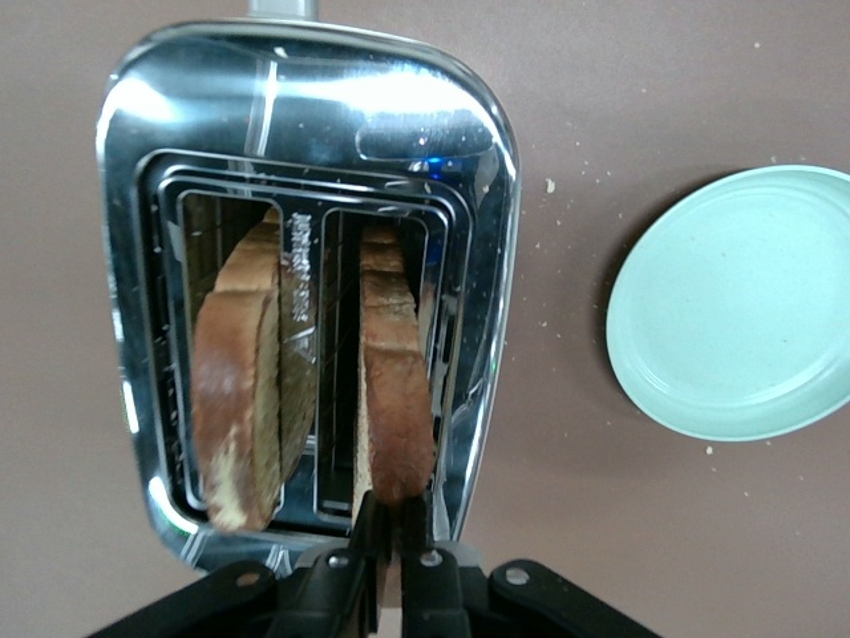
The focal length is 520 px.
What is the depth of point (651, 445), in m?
0.417
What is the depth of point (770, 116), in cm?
32.1
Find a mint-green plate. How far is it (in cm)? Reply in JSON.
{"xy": [731, 305], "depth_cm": 36.2}
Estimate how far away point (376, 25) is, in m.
0.315
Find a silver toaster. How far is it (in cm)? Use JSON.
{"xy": [338, 126], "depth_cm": 16.6}
